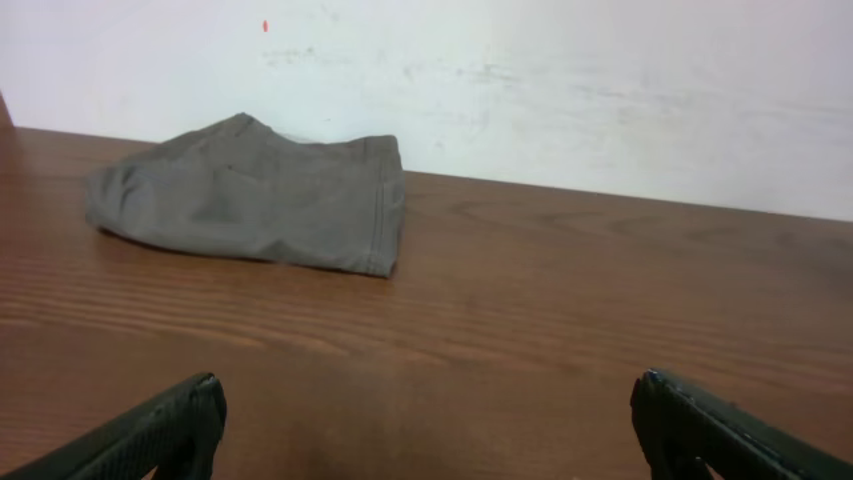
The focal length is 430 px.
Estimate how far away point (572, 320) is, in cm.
38.0
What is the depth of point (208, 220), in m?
0.387
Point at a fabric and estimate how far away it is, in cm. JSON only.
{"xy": [235, 192], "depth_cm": 43.1}
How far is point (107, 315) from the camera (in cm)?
31.5
